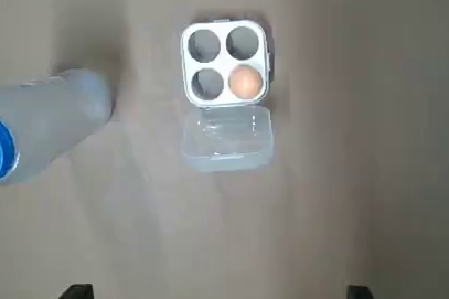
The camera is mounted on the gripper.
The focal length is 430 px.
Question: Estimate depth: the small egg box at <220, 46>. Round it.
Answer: Its depth is about 0.52 metres.

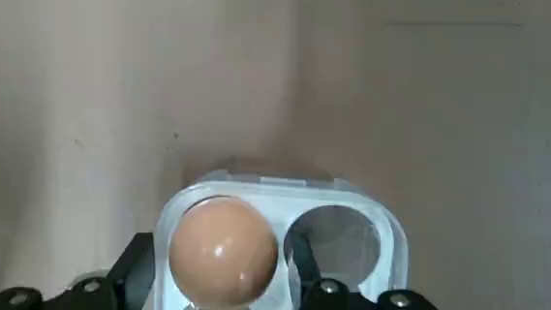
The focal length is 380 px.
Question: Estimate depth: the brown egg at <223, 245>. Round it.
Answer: Its depth is about 0.14 metres.

